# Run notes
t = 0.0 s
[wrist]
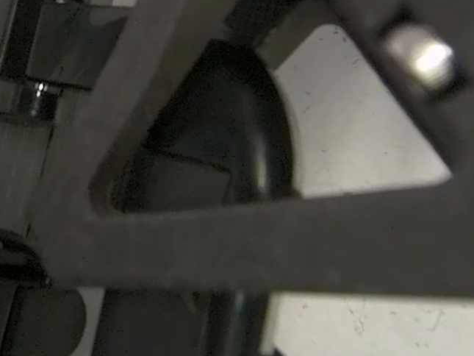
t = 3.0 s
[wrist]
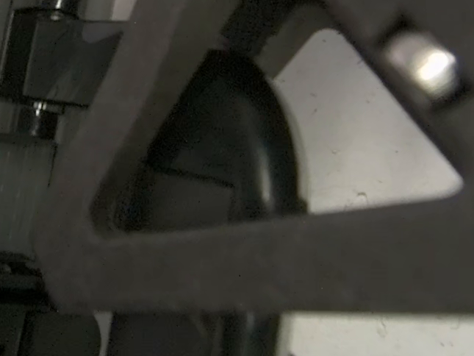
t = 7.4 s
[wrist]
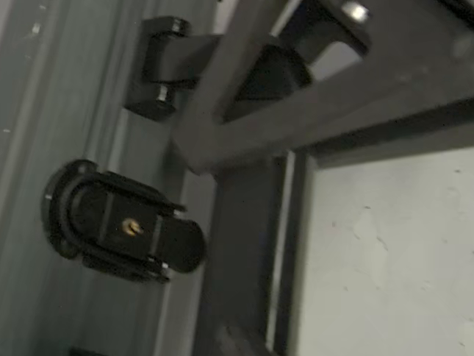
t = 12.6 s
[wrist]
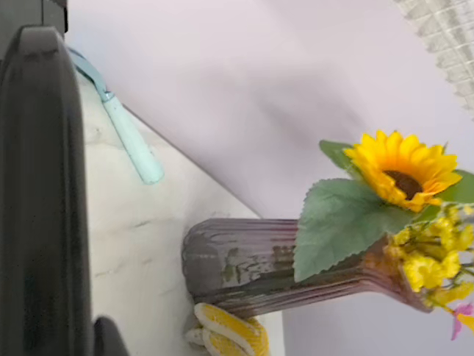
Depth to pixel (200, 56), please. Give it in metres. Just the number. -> 0.540
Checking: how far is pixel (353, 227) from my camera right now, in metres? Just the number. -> 0.467
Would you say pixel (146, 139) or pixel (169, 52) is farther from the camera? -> pixel (146, 139)
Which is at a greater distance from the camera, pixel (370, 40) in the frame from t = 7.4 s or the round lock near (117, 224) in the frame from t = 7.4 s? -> round lock near (117, 224) in the frame from t = 7.4 s
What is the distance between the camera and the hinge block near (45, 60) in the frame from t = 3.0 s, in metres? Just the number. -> 0.102
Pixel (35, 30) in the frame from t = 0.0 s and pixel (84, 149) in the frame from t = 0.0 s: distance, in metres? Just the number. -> 0.042
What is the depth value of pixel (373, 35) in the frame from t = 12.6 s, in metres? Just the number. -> 0.528
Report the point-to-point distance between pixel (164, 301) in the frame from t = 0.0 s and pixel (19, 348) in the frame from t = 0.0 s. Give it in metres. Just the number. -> 0.052
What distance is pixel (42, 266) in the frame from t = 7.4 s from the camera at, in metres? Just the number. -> 0.159
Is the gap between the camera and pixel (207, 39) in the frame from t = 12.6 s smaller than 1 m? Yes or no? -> Yes
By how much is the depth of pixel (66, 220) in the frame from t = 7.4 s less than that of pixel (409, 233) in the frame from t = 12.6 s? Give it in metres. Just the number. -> 0.375
